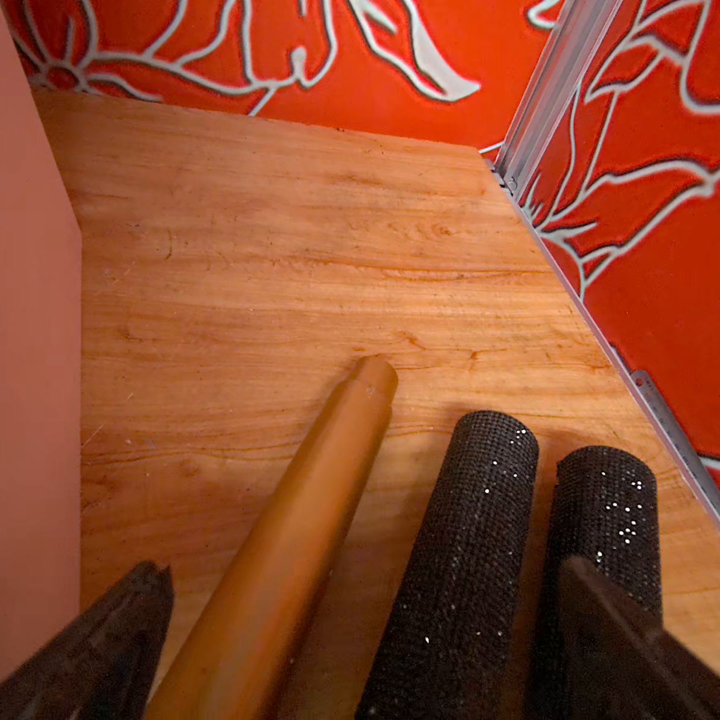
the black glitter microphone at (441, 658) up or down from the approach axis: down
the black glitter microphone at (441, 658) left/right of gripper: right
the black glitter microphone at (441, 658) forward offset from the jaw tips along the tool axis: 1.1 centimetres
